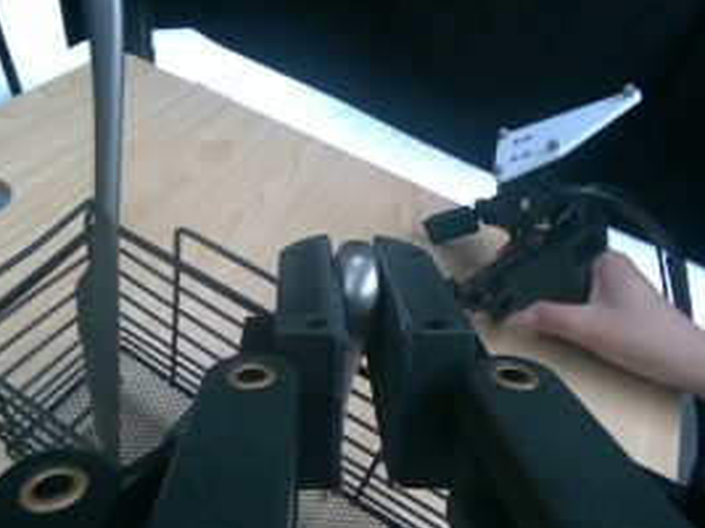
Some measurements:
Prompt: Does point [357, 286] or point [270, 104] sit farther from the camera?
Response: point [270, 104]

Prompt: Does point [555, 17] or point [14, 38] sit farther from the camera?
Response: point [14, 38]

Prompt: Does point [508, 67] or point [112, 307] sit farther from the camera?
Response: point [508, 67]

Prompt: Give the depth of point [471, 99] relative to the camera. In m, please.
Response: about 1.33 meters

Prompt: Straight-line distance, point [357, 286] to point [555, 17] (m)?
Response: about 1.22 meters

